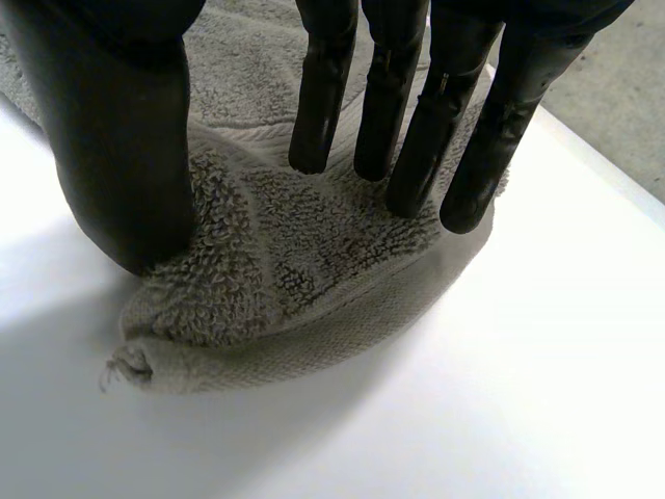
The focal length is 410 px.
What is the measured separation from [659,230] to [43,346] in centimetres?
62.8

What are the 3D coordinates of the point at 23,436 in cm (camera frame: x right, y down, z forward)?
(-14.2, 8.9, 18.9)

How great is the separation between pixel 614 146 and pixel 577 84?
10.1cm

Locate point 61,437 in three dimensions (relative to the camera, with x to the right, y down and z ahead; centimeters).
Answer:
(-12.8, 9.1, 19.4)

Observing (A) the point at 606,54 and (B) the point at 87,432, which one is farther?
(A) the point at 606,54

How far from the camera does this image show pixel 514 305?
0.34 metres

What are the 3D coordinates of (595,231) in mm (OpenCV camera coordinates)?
(293, -16, 446)

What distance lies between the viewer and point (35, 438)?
0.19 metres

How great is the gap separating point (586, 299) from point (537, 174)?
0.16 metres

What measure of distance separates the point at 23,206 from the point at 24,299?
60 mm

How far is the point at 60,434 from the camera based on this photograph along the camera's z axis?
7.65 inches

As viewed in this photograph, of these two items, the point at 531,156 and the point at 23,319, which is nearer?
the point at 23,319

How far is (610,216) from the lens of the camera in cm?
47.4

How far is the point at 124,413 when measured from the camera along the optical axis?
207 mm

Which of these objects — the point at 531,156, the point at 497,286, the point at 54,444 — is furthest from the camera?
the point at 531,156

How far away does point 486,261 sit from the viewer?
0.36 metres

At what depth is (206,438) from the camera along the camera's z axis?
21.4cm

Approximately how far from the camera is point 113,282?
0.24 m

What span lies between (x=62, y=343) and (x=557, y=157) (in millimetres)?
542

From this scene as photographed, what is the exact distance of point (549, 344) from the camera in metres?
0.33

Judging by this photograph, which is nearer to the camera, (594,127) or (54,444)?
(54,444)

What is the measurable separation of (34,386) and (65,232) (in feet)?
0.29

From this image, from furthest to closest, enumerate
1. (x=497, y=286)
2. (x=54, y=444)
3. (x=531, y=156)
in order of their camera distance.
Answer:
(x=531, y=156), (x=497, y=286), (x=54, y=444)
